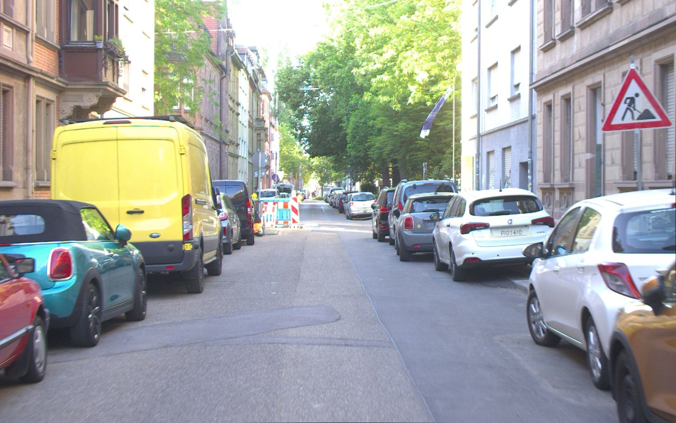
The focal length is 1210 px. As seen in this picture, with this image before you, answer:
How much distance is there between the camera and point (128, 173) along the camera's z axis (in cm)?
1659

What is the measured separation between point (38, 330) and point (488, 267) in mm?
12250

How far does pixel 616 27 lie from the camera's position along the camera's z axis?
23.6m

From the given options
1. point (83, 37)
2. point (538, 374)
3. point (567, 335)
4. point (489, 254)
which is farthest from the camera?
point (83, 37)

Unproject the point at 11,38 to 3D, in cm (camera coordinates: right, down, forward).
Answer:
(-654, -337, 2431)

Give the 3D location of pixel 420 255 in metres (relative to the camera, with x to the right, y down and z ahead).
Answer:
(1.82, 1.04, 25.91)

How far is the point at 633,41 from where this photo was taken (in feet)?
70.8

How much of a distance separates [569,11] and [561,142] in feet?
11.0

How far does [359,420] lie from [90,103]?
2322 cm

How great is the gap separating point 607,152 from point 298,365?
16047 millimetres

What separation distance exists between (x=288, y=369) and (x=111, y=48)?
836 inches

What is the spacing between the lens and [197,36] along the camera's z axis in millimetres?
56066

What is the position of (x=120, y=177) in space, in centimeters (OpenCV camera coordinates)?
(-295, -40, 1658)

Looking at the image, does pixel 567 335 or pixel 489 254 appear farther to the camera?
pixel 489 254

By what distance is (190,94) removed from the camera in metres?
54.2

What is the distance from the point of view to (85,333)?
1128 cm

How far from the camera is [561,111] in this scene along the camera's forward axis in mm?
29762

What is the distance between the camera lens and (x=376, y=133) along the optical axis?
260 feet

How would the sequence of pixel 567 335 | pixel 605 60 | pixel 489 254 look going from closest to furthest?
pixel 567 335
pixel 489 254
pixel 605 60

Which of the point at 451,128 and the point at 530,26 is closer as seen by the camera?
the point at 530,26

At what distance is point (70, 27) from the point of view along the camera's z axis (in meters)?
29.9

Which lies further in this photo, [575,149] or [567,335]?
[575,149]

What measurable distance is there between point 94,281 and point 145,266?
216 cm
